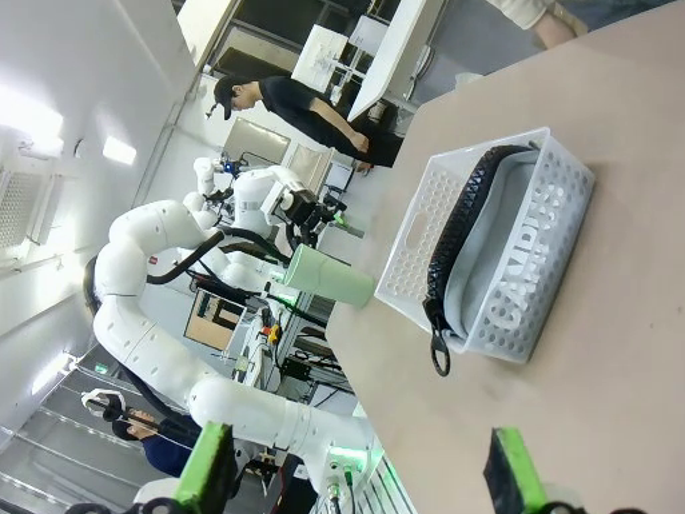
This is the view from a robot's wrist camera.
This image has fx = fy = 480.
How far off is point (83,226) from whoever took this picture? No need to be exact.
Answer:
It's about 164 in away.
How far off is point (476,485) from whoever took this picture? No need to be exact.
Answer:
It's about 16 in away.
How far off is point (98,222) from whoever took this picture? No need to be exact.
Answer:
It's about 176 in away.
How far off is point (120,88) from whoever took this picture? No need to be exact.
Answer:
It's about 148 in away.
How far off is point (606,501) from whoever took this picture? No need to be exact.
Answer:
It's about 10 in away.
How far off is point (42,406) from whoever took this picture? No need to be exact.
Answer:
It's about 153 in away.
